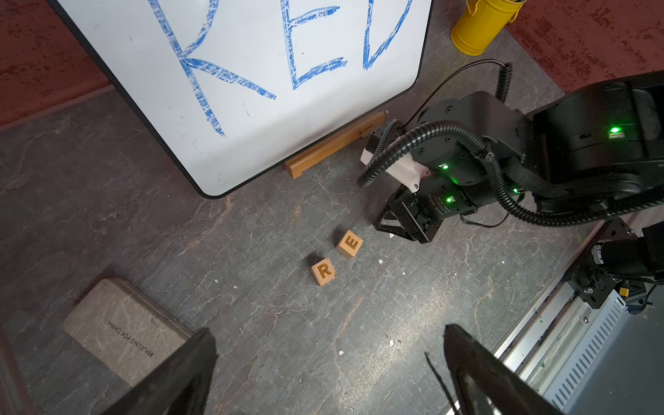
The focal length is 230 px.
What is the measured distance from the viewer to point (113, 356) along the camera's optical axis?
0.28 metres

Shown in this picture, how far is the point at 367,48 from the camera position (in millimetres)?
329

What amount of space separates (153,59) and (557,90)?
829 mm

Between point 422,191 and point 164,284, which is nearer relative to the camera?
point 422,191

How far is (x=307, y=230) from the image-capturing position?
388mm

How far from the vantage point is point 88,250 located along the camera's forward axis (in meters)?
0.33

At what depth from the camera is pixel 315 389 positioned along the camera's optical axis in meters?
0.33

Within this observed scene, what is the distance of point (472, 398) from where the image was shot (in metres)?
0.08

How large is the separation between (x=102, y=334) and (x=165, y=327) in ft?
0.23

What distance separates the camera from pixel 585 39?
21.46 inches

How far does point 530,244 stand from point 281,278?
1.541ft

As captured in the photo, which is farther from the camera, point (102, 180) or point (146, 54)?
point (102, 180)

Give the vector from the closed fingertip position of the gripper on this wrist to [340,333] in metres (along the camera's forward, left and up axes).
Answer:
(0.258, -0.016, -0.131)

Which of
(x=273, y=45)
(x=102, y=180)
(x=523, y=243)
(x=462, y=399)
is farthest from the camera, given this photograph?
(x=523, y=243)

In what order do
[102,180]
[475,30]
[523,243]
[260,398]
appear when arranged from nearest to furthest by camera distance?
1. [260,398]
2. [102,180]
3. [523,243]
4. [475,30]

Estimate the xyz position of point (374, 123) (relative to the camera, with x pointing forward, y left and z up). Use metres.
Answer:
(0.404, -0.078, 0.134)

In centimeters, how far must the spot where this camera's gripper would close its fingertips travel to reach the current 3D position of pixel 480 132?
17.1

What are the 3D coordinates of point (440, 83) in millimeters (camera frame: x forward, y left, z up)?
(527, -252, 258)

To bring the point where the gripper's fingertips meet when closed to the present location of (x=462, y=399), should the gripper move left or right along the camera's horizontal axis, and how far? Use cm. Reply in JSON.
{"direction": "right", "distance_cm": 4.7}

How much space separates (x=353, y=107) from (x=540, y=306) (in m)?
0.47

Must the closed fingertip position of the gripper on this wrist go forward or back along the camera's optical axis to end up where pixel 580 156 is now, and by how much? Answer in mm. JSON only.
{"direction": "forward", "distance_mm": 80}

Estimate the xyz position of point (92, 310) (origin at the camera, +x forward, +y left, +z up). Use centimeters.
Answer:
(28.4, 29.0, -12.0)

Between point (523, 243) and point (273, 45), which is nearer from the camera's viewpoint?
point (273, 45)

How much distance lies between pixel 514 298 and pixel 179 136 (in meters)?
0.56

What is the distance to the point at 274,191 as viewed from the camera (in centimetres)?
39.8

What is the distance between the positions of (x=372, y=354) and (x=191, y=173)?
34.8 centimetres

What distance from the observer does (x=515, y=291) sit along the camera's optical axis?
0.42 m
